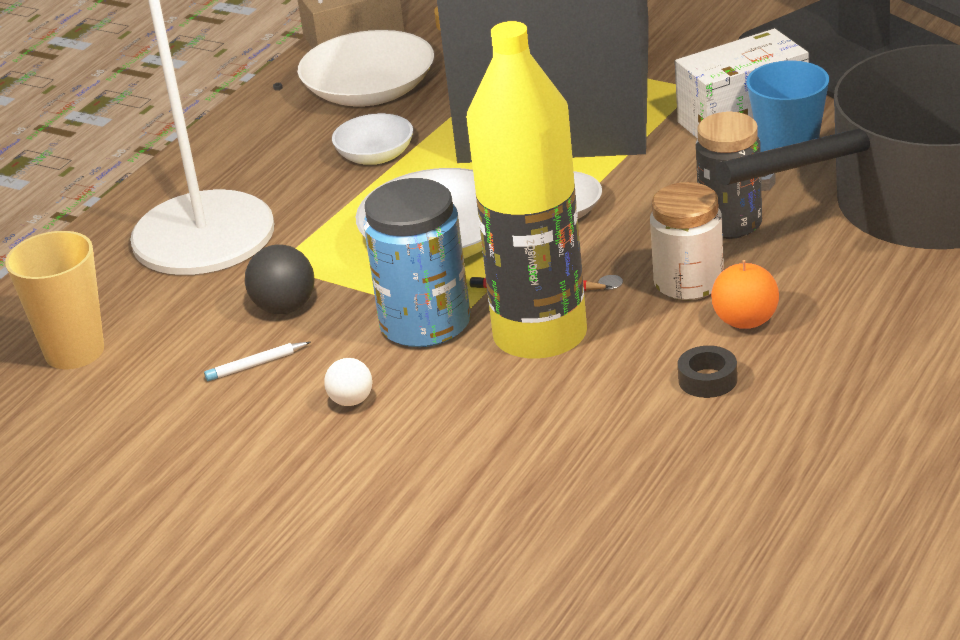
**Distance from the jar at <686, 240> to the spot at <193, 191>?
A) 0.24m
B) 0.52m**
B

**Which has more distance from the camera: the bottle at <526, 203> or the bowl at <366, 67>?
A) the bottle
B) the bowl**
B

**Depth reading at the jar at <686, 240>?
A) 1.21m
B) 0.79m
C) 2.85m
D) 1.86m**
D

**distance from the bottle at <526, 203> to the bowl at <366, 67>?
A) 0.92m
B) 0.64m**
B

